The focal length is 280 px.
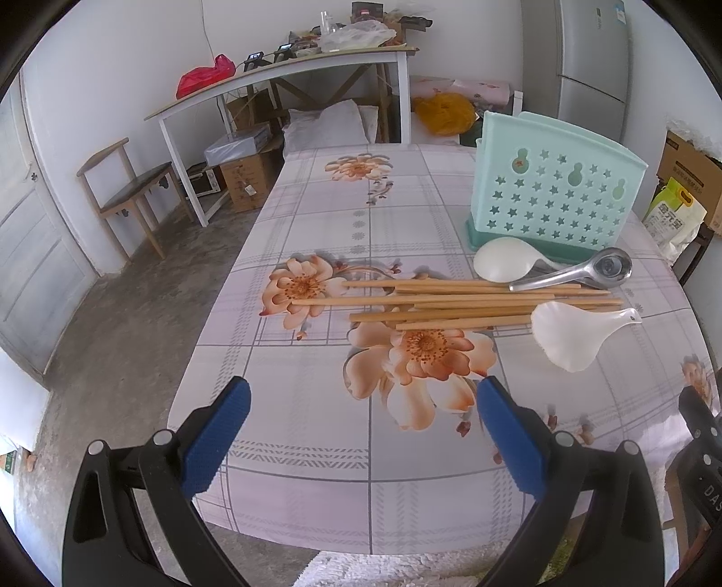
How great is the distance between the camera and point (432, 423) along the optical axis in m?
0.16

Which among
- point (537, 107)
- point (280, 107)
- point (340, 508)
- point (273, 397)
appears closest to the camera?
point (340, 508)

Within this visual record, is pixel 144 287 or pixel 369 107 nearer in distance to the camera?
pixel 144 287

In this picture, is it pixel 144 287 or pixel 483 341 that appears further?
pixel 144 287

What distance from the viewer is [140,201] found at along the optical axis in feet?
4.04

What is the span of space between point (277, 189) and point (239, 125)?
5.157ft

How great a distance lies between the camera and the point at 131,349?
830 mm

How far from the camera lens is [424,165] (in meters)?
0.41

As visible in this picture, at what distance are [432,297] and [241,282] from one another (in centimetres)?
18.9

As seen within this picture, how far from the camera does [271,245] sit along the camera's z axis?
0.30 metres

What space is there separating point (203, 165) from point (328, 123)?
0.98 m

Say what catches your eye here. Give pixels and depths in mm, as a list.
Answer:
- cluttered side table (280, 72): 693 mm
- mint-green star-holed utensil holder (555, 199): 202 mm
- metal spoon (582, 271): 220 mm

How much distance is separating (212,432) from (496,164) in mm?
262

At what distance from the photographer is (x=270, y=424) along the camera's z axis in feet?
0.55

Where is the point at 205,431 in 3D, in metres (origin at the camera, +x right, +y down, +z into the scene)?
(-0.048, 0.039, 0.069)

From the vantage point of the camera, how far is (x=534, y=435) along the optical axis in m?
0.06

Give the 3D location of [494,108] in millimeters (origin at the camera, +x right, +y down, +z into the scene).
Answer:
(903, -1324, 1373)

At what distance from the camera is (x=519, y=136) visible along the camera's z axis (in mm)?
170
